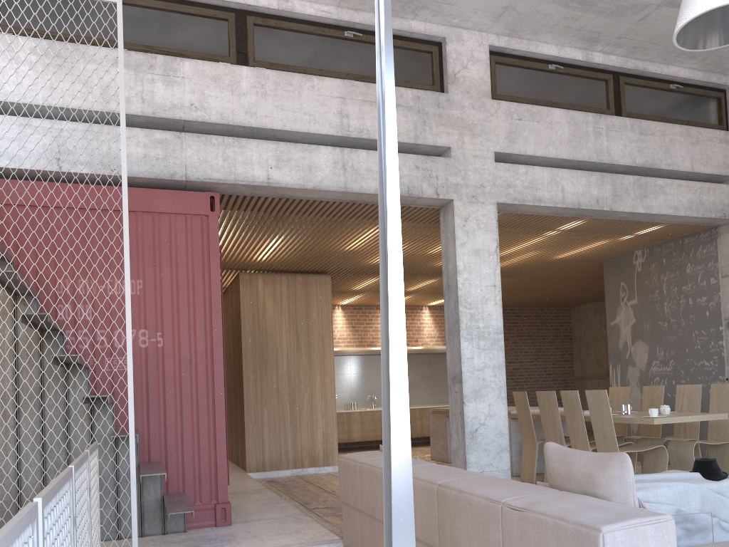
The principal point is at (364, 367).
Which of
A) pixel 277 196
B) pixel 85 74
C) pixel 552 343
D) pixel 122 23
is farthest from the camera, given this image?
pixel 552 343

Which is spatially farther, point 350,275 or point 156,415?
point 350,275

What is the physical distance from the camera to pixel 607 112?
742 cm

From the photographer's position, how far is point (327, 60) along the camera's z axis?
20.6 ft

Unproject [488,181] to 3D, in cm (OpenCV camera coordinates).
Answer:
(134, -201, 673)

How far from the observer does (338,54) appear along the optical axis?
6.33 m

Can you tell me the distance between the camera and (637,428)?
9732 millimetres

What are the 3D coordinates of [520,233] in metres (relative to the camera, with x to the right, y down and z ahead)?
(2.05, -1.76, 8.24)

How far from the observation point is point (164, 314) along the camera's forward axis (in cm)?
565

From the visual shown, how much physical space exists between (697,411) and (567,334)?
924 cm

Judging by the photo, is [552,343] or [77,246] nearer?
[77,246]

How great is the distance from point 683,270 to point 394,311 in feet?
26.6

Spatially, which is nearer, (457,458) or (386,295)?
(386,295)

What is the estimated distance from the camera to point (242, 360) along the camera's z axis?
32.1ft

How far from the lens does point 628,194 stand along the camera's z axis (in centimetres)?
737

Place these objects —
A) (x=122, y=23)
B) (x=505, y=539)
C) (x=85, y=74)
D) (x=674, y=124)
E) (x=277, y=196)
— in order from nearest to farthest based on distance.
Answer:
(x=505, y=539), (x=122, y=23), (x=85, y=74), (x=277, y=196), (x=674, y=124)

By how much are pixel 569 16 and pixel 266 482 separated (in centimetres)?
696

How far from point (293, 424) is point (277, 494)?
2567 millimetres

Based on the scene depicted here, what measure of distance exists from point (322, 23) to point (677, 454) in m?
5.92

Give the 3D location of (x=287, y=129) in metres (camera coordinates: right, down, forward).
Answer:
(-0.74, -2.29, 6.00)

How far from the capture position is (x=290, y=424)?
983cm

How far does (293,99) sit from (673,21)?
13.9 ft

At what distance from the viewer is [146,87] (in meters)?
5.58
